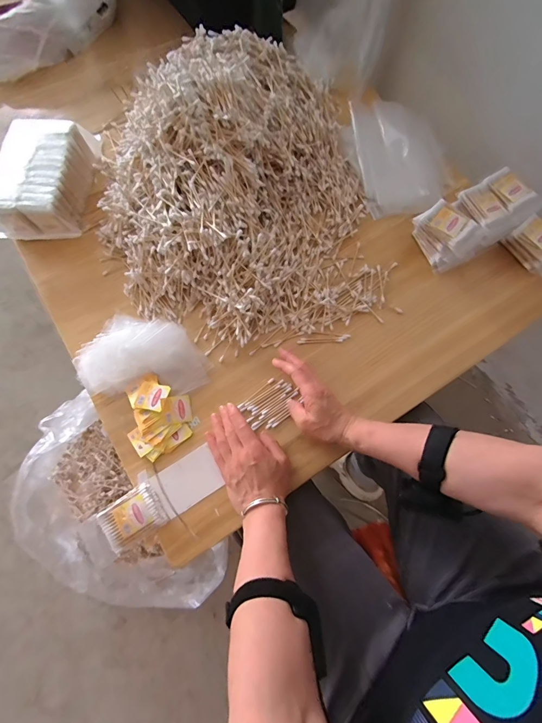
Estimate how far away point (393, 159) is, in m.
0.55
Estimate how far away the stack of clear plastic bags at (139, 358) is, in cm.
50.6
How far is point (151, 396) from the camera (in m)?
0.48
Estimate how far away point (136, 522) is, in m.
0.44
